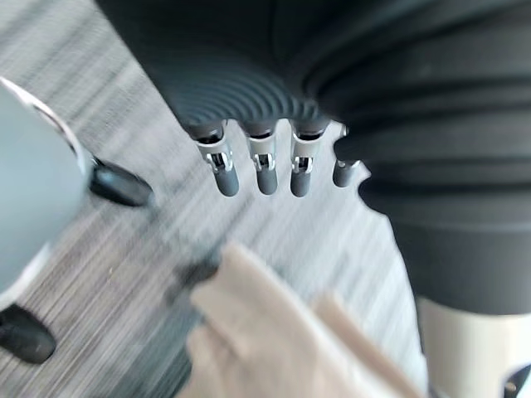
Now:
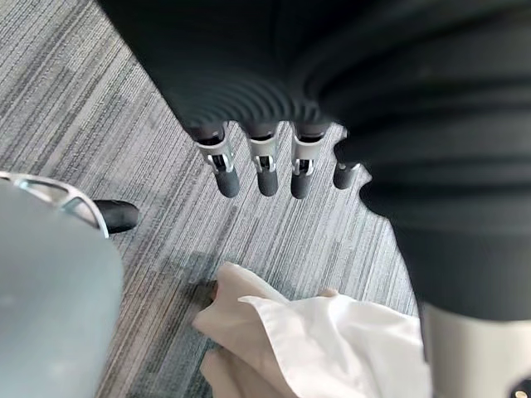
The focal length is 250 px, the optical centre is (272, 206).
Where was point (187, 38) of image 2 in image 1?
on the gripper
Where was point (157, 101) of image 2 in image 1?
hidden
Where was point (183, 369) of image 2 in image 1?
[169, 346]
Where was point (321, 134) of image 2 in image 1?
on the gripper
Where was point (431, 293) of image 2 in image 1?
on the gripper
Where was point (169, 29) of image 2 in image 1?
on the gripper
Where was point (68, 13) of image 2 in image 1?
out of view
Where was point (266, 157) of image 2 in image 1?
on the gripper
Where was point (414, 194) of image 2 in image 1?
on the gripper
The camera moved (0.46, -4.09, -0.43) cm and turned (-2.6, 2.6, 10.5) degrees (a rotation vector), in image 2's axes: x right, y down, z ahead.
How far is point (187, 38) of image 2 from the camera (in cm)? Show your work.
Same point in image 1: it moves with the camera, so can't triangulate
Estimated depth: about 6.2 cm
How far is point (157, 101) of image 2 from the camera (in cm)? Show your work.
Same point in image 1: hidden, so can't triangulate
Estimated depth: about 56.1 cm
